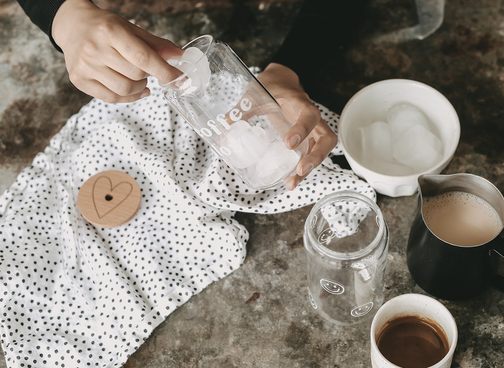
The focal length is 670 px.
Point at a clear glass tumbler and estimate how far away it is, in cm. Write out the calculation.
Pixel: (234, 115)
Edge pixels: (184, 47), (287, 180)
Apparent size = √((287 - 184)² + (180 - 47)²) = 168 px
True size ≈ 14.7 cm
Distance from the camera = focal length · true size / apparent size = 670 · 14.7 / 168 = 58.6 cm
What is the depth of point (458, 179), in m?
0.60
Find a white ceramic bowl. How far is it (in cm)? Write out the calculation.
Pixel: (377, 111)
Edge pixels: (342, 148), (452, 106)
Apparent size = √((452 - 342)² + (148 - 106)²) = 118 px
True size ≈ 12.2 cm
Distance from the camera = focal length · true size / apparent size = 670 · 12.2 / 118 = 69.3 cm
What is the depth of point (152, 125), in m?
0.78
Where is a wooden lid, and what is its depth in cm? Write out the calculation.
Pixel: (109, 199)
Edge pixels: (79, 207), (139, 189)
Apparent size = √((139 - 79)² + (207 - 189)²) = 63 px
True size ≈ 6.8 cm
Distance from the camera = focal length · true size / apparent size = 670 · 6.8 / 63 = 72.3 cm
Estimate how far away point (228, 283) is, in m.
0.68
